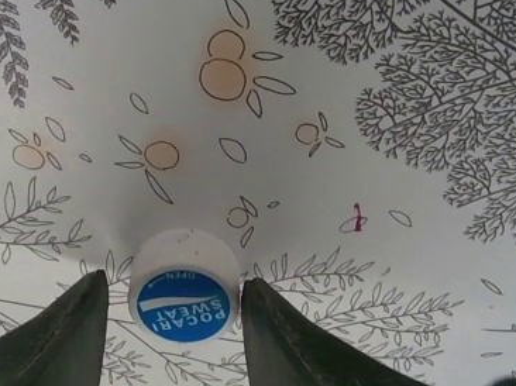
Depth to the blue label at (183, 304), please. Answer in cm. 14.4 cm
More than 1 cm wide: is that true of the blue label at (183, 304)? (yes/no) yes
